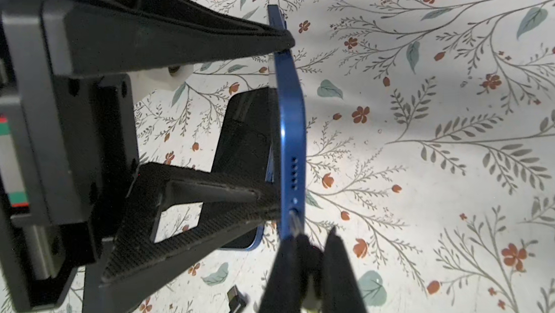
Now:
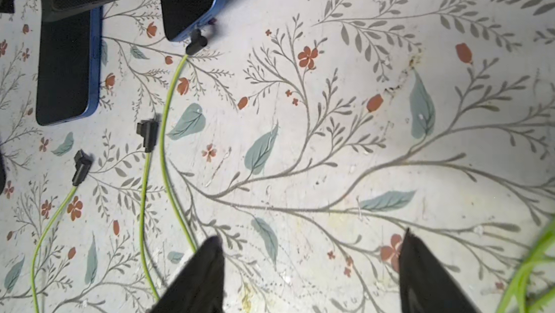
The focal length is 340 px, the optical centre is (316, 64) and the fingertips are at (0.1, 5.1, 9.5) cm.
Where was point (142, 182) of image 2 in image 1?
out of view
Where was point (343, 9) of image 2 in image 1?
[554, 214]
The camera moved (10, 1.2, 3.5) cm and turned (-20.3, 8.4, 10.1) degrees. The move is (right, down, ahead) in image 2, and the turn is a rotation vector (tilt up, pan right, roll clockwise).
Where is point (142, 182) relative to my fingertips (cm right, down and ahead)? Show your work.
Same point in image 1: out of view, so can't triangulate
Estimated depth ≈ 23.6 cm
Right of the camera ≈ -12.0 cm
Down from the camera ≈ 7.7 cm
From the fingertips = (right, down, depth) − fingertips = (-12.0, 7.7, 23.6) − (0.1, 5.1, 9.5) = (-12.1, 2.6, 14.1) cm
Between the fingers? no
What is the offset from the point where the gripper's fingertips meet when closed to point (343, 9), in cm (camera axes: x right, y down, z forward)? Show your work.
Same point in image 1: (554, 214)
Lens distortion: small
With the camera's turn undone = (554, 214) rotated by (20.3, -8.4, -10.1) degrees = (484, 46)
Parallax in x = 484 − 343 = 141 px
Pixels from centre = 484 − 316 = 168 px
Depth = (focal length × move right − pixels from centre × move ahead) / parallax = (340 × 10 − 168 × 3.5) / 141 = (3400 − 588) / 141 = 2812 / 141 = 19.9 cm
Right of the camera ≈ 1.6 cm
Down from the camera ≈ -3.0 cm
From the fingertips = (right, down, depth) − fingertips = (1.6, -3.0, 19.9) − (0.1, 5.1, 9.5) = (1.5, -8.1, 10.4) cm
Between the fingers? no
